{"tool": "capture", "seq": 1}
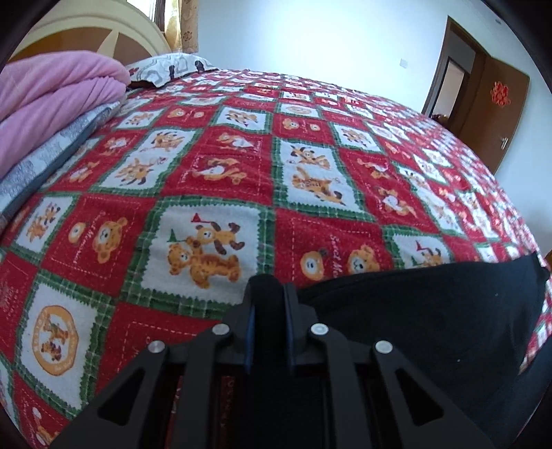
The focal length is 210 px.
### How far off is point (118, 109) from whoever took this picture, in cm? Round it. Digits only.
30

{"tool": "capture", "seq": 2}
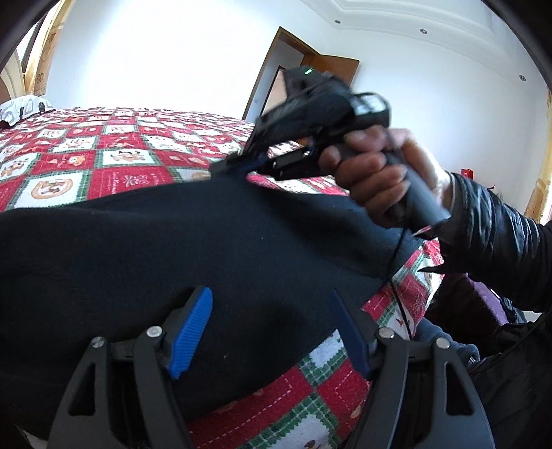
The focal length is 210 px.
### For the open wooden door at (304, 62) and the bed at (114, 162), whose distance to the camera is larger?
open wooden door

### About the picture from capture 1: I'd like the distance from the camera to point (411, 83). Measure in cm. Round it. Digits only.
143

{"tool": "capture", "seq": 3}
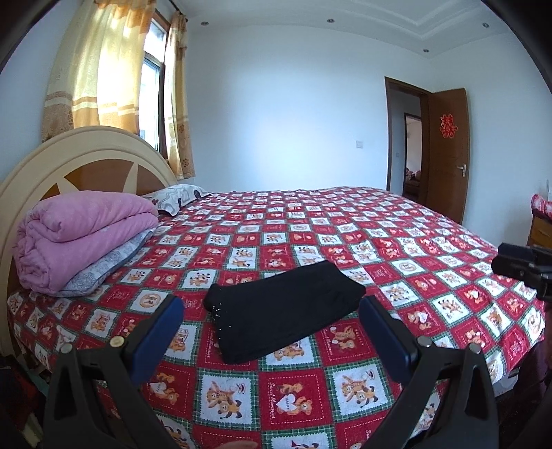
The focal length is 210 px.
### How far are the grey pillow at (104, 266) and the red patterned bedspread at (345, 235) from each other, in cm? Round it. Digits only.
81

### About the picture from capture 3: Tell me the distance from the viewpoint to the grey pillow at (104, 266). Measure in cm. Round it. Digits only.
45

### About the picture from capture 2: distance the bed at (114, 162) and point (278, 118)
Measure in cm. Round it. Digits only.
22

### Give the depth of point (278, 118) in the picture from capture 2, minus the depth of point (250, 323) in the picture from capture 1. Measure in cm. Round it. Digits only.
8

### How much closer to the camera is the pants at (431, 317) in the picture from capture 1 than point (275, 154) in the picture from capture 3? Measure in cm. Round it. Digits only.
225

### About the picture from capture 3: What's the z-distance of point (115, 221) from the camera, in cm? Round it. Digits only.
54

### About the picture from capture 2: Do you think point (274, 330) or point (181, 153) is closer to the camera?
point (274, 330)

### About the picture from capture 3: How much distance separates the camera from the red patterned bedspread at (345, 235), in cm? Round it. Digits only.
76

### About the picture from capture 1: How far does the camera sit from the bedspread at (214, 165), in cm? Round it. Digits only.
20

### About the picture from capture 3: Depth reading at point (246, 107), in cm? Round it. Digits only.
214

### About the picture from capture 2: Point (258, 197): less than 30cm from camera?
Yes.

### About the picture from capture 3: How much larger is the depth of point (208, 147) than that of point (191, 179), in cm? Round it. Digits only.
33

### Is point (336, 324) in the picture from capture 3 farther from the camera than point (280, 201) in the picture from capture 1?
Yes.

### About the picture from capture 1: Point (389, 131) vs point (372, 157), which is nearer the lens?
point (372, 157)

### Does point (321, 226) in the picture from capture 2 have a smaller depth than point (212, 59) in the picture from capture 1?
Yes.

